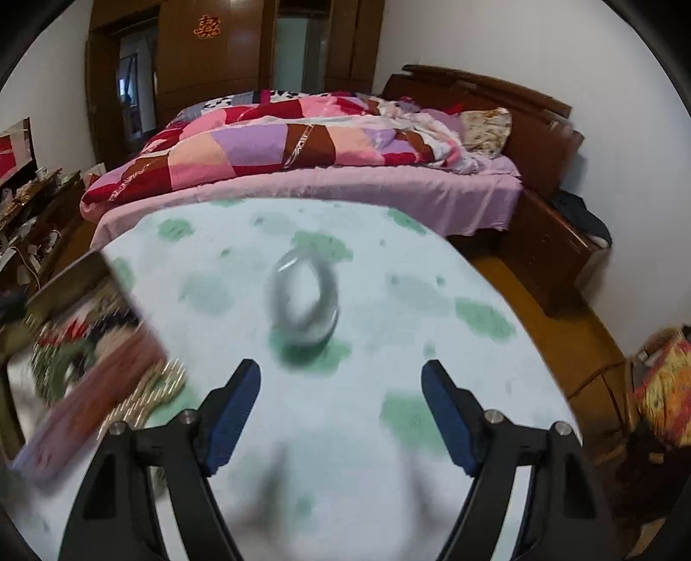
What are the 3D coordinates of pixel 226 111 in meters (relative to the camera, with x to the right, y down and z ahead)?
(-0.462, -0.764, 0.839)

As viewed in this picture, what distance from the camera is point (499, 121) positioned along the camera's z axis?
1.087 metres

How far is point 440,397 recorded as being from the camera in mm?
88

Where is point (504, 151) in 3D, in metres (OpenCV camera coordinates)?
(1.005, -0.858, 1.181)

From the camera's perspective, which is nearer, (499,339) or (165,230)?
(499,339)

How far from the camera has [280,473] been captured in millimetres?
137

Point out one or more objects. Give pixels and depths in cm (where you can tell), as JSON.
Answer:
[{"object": "tin", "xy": [73, 276]}, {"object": "watch band", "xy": [159, 383]}, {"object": "patchwork quilt", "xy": [268, 146], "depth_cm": 73.8}]

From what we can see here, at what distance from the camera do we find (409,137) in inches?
39.08

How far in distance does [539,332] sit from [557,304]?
0.686 feet

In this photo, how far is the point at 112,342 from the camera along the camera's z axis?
175 mm

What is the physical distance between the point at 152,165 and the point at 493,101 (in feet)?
6.292

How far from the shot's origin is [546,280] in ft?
3.450

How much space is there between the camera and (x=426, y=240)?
0.307m

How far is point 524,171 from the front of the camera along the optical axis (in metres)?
1.109

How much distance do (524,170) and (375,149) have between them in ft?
3.111

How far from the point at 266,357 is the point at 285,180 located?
714 mm

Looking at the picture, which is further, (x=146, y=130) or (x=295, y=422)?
(x=146, y=130)

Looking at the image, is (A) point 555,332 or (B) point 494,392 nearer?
(B) point 494,392
